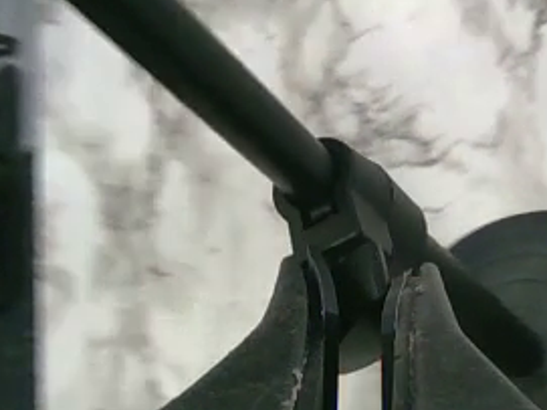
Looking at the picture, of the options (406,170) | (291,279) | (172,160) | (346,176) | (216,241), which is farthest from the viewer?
(172,160)

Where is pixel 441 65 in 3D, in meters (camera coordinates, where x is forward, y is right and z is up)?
(0.350, 0.076, 0.063)

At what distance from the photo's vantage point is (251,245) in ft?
1.215

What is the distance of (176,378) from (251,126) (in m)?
0.245

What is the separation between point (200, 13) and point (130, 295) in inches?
6.98

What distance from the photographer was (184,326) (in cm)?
37.2

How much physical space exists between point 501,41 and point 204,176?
163mm

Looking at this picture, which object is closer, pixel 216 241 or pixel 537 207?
pixel 537 207

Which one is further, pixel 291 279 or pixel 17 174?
pixel 17 174

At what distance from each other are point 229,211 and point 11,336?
0.465 ft

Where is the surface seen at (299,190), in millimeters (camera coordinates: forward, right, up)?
(151, 5, 3)

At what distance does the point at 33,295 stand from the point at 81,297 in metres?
0.038

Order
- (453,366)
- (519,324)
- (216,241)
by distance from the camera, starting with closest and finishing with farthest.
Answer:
1. (453,366)
2. (519,324)
3. (216,241)

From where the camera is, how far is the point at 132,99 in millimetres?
480

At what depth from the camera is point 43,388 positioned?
0.409m

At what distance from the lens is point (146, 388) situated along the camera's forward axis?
1.211 feet

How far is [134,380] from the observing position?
0.375 meters

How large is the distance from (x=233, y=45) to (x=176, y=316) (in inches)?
6.16

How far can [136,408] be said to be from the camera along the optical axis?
0.366 metres

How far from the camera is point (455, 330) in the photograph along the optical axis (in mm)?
105

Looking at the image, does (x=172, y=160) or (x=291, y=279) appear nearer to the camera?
(x=291, y=279)

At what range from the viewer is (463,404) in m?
0.080

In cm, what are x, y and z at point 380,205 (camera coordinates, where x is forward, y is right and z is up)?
(15.6, 2.1, 0.0)
